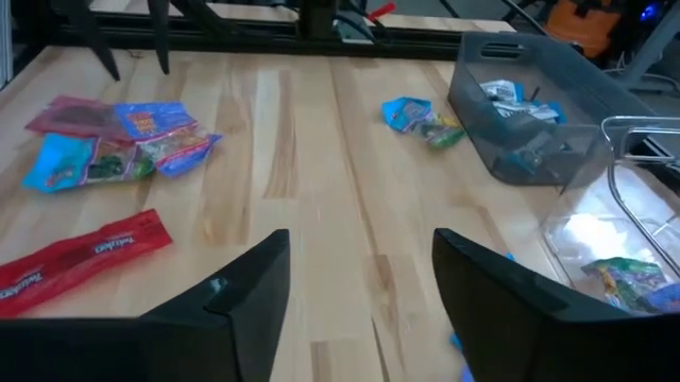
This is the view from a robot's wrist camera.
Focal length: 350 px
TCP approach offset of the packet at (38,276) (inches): 4
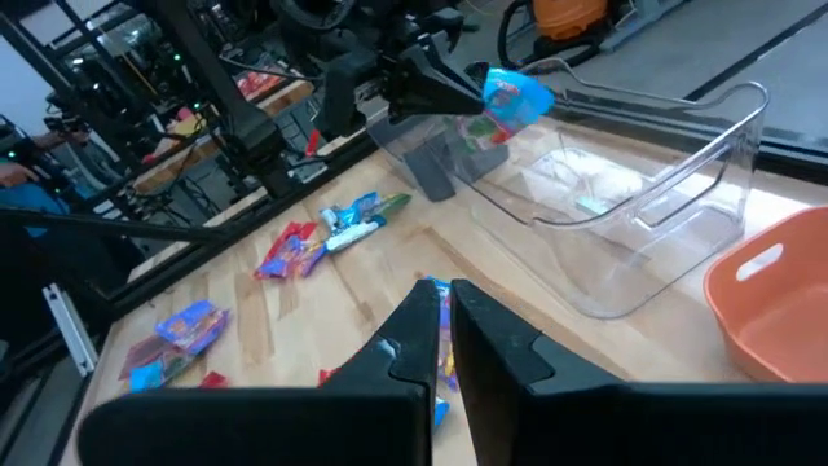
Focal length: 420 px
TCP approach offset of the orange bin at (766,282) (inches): 5
